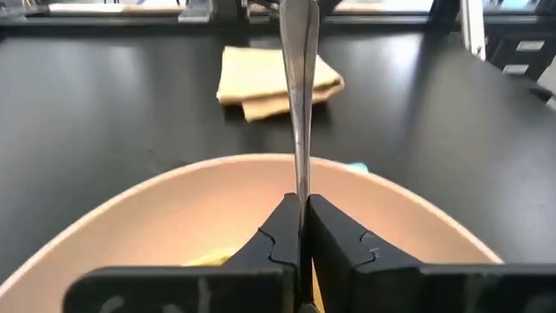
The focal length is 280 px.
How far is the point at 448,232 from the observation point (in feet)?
0.45

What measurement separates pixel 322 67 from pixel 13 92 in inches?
13.77

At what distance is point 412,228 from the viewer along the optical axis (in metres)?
0.15

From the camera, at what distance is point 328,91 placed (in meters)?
0.28

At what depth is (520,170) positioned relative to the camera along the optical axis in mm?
230

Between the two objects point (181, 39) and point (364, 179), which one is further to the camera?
point (181, 39)

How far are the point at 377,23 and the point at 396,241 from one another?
1.414 feet

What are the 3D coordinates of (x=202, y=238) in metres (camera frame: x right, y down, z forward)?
(-0.044, 0.048, 0.166)

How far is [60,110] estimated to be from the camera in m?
0.30

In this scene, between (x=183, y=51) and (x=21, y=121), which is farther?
(x=183, y=51)

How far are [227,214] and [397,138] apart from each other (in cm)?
17.4

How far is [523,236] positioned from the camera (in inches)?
7.25

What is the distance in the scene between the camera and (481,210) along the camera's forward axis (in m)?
0.20

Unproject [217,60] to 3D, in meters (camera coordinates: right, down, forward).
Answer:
(-0.081, -0.129, 0.385)

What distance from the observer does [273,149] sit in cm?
24.9

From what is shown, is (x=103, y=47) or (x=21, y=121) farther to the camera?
(x=103, y=47)

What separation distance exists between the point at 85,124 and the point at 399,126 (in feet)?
1.01

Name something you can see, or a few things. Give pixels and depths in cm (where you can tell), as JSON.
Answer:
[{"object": "plate", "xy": [172, 217], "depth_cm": 15.6}, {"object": "silver spoon", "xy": [298, 87]}]
